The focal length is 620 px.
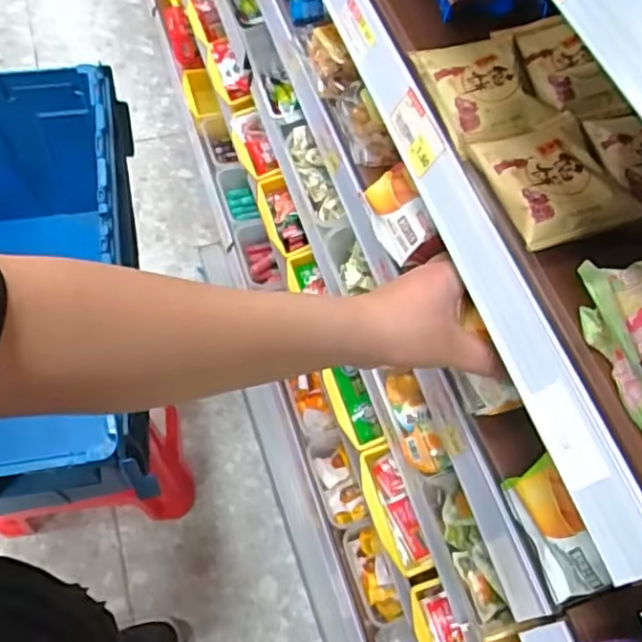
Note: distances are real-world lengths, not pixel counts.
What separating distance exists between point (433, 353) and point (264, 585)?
3.425 feet

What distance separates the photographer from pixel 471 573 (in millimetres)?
661

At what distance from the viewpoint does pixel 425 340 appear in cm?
45.1

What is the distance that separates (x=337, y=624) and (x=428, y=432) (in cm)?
70.0

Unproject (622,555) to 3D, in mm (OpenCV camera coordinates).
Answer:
(175, 136, 359)

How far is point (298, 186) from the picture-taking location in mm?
921

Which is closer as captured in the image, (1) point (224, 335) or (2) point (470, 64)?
(1) point (224, 335)

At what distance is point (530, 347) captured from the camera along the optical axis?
16.39 inches

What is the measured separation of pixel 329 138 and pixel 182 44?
1175 mm

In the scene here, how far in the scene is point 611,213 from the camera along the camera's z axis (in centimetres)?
41.8

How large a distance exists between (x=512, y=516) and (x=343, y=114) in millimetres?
454

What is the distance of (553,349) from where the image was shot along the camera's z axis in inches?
15.91

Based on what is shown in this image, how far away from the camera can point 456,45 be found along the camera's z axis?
0.52 metres

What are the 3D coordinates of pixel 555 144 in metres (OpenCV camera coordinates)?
(0.170, -0.128, 0.444)

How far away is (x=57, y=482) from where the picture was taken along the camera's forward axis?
0.69 metres

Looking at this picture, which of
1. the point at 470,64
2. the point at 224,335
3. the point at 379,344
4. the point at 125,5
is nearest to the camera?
the point at 224,335

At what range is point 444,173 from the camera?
48.1cm

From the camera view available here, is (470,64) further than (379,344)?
Yes

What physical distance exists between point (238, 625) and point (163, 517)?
0.27 meters

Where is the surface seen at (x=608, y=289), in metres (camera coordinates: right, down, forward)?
(0.172, -0.019, 0.368)

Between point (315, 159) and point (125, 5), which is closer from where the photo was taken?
point (315, 159)

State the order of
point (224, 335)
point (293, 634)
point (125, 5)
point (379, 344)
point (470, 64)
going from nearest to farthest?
point (224, 335) → point (379, 344) → point (470, 64) → point (293, 634) → point (125, 5)

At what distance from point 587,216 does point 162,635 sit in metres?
1.19
